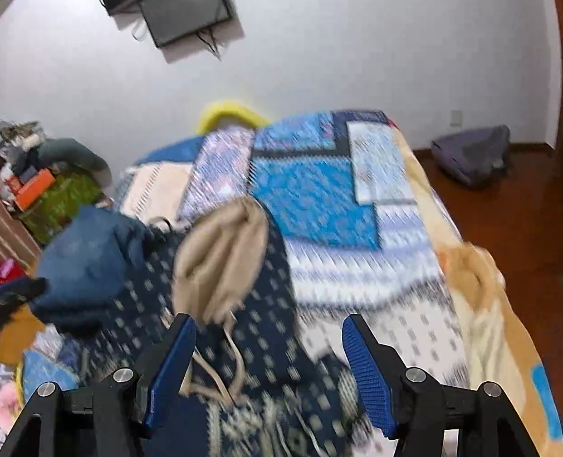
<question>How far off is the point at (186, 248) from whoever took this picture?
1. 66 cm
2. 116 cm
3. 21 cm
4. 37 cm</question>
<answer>4.</answer>
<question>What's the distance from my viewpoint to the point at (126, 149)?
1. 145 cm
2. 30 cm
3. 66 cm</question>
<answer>1.</answer>
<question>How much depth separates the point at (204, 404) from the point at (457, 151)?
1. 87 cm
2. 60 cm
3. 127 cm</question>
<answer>1.</answer>
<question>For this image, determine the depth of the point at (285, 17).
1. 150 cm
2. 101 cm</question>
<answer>2.</answer>
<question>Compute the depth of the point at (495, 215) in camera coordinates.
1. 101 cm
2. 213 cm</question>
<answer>1.</answer>
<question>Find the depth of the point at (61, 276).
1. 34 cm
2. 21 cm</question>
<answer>1.</answer>
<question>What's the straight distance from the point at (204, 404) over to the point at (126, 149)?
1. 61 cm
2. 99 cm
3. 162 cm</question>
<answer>3.</answer>
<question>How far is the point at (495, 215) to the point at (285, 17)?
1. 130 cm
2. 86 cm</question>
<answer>1.</answer>
